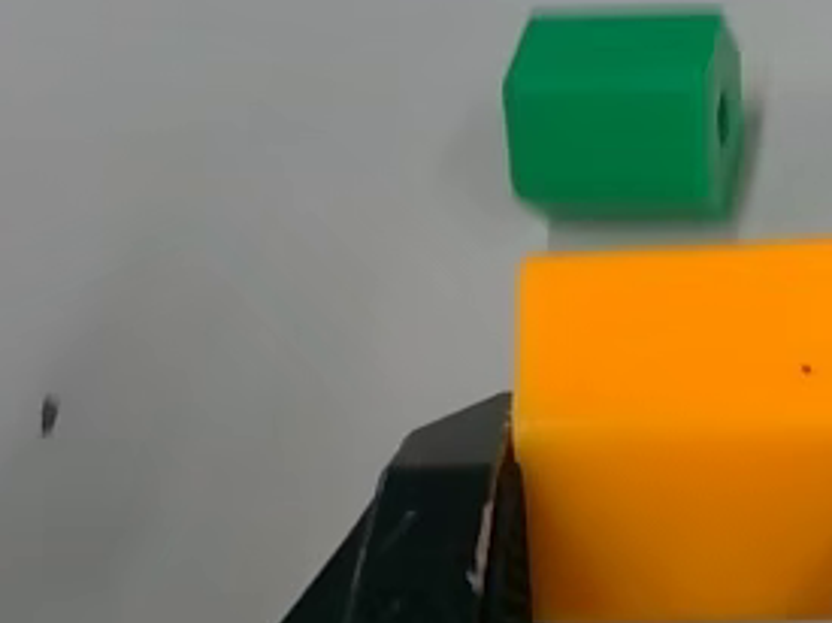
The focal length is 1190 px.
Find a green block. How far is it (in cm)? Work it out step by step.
Position in the image: (624, 98)
Opposite edges: (506, 113), (742, 113)
Size in pixels = 742 - 506 = 236 px
Physical size ≈ 3.6 cm
Distance = focal length * physical size / size in pixels = 1190 * 3.6 / 236 = 18.2 cm
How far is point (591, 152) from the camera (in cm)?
17.6
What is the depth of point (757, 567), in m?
0.09
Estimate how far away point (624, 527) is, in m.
0.09
